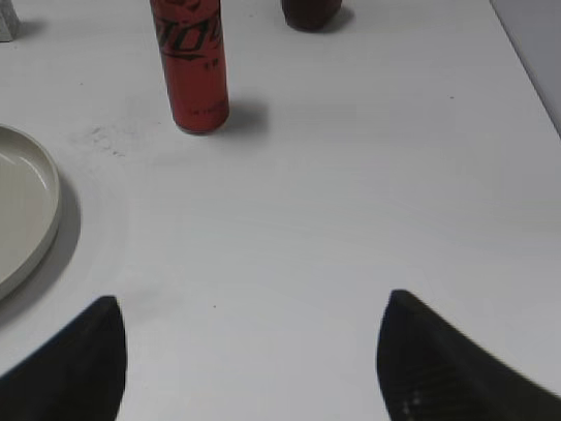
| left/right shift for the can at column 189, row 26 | 4.5 cm left |
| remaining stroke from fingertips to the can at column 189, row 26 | 33.2 cm |
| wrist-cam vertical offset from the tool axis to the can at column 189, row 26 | 5.3 cm up |
